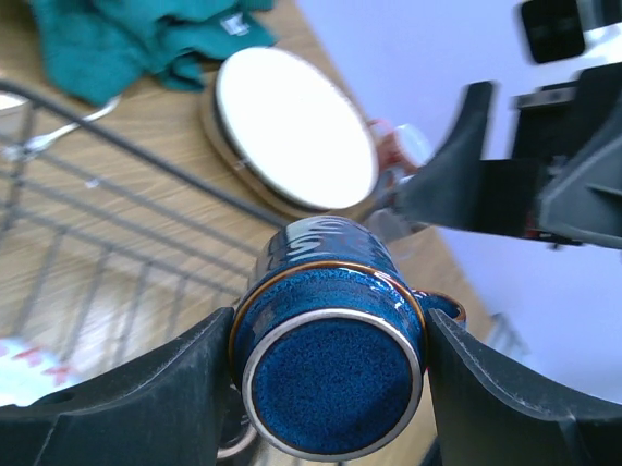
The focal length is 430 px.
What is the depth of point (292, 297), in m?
0.116
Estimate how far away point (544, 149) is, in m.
0.273
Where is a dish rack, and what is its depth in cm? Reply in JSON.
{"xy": [119, 250], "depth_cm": 34.1}
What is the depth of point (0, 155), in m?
0.306
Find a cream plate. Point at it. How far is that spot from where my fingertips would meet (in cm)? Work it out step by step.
Where the fingertips would meet: at (332, 320), depth: about 14.9 cm
Cream plate: at (302, 136), depth: about 48.4 cm
Ahead = object depth - fingertip depth = 48.4 - 14.9 = 33.5 cm
Right of the fingertips: about -4.8 cm
Down from the fingertips: about -16.6 cm
Straight-line distance = sqrt(ahead^2 + right^2 + down^2) = sqrt(33.5^2 + (-4.8)^2 + (-16.6)^2) = 37.7 cm
